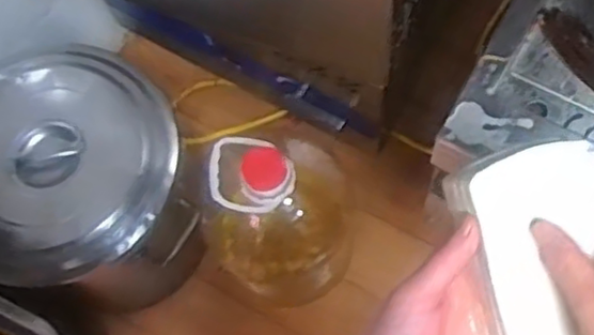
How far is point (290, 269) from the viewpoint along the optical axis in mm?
1326

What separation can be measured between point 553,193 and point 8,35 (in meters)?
1.262

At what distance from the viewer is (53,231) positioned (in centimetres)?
131.6

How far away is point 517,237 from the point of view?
1.415 feet

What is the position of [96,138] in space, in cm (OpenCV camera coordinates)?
(-35.0, -5.1, 131.3)

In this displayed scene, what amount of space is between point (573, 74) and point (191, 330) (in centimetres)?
104.0

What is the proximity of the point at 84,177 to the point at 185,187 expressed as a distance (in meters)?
0.286

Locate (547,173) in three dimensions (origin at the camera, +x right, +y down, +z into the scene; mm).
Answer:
(153, 4, 439)

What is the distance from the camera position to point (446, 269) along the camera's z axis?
1.427 ft

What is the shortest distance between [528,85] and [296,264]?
599 millimetres

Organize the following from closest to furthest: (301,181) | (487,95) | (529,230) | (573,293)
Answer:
(573,293) → (529,230) → (487,95) → (301,181)

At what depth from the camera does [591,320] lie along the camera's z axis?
377 millimetres

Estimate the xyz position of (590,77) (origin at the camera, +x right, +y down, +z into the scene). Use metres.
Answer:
(0.348, -0.106, 0.848)

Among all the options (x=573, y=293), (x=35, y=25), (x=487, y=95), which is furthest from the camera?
(x=35, y=25)

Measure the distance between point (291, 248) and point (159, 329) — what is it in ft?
1.504

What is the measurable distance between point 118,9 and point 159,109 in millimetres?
544

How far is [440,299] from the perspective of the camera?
0.441 m

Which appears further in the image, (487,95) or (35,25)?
(35,25)

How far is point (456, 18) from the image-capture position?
1.698 meters

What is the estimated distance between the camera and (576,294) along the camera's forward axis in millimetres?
386

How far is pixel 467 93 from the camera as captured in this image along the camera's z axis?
823 mm

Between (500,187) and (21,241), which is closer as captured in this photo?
(500,187)

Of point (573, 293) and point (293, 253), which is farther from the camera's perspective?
point (293, 253)
